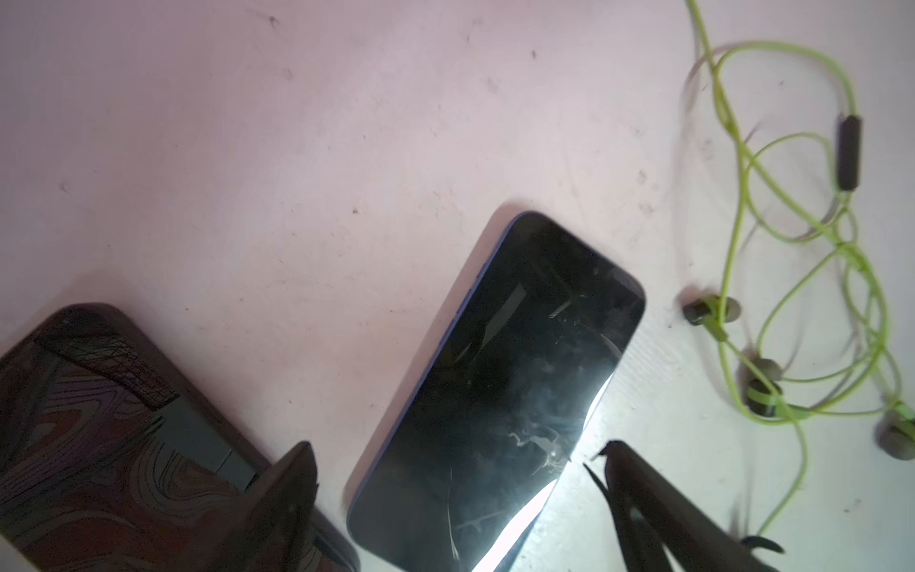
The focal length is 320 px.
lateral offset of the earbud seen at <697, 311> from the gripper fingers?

right: 114 millimeters

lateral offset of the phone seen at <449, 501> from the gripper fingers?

left: 4 millimeters

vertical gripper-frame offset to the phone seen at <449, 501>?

down: 52 millimeters

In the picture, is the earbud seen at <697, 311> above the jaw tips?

yep

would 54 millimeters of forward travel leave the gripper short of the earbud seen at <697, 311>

yep

